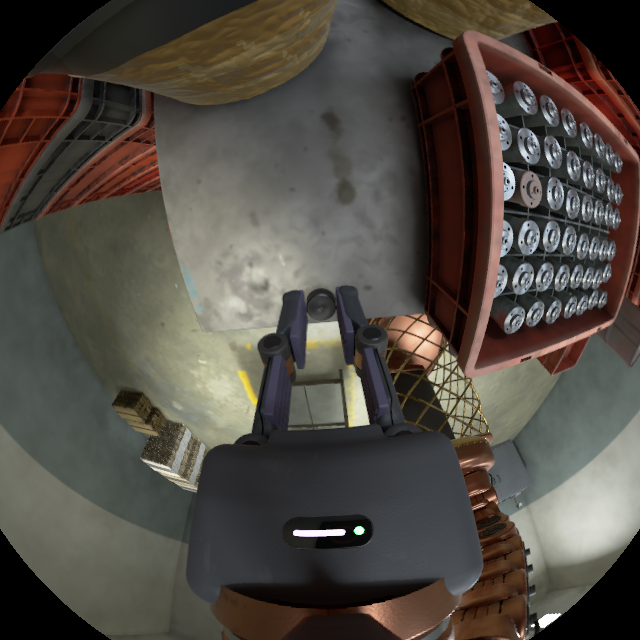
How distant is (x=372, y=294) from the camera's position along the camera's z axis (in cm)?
27.0

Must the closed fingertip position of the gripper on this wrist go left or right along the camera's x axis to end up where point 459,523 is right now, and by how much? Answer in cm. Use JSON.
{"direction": "right", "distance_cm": 2.9}

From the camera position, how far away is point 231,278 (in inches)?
10.10

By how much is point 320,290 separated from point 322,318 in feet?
0.059

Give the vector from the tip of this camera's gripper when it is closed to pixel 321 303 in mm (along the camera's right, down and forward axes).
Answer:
(0, -9, 5)

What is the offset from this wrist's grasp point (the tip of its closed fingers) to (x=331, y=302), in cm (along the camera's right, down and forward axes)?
(0.6, -0.9, 0.5)

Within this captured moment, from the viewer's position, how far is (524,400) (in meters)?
1.864

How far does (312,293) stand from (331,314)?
18 mm

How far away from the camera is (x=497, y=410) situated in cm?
188.0

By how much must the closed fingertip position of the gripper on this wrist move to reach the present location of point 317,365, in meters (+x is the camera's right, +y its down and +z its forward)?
(-0.017, 0.285, 1.280)

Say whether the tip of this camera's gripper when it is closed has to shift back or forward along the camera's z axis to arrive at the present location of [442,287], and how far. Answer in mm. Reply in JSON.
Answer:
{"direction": "forward", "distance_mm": 76}

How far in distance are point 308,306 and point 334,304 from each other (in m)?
0.016

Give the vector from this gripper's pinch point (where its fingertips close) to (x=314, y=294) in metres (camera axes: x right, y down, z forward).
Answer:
(-0.004, -0.014, 0.005)

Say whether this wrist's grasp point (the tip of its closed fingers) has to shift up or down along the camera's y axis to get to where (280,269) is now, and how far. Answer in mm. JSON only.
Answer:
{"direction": "up", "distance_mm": 56}

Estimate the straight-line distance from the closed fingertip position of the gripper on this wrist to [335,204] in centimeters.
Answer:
14.3

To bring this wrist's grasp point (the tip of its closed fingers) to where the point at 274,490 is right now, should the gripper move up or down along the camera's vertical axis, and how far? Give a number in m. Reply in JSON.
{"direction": "down", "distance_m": 0.041}

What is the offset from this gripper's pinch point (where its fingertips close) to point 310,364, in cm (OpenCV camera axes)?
(-6.0, 27.8, 127.5)

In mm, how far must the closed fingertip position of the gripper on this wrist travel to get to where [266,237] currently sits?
143

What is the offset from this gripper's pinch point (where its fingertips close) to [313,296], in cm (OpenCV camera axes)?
(-0.5, -1.3, 0.3)

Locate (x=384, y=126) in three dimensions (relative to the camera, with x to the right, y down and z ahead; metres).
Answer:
(0.066, -0.197, 0.170)
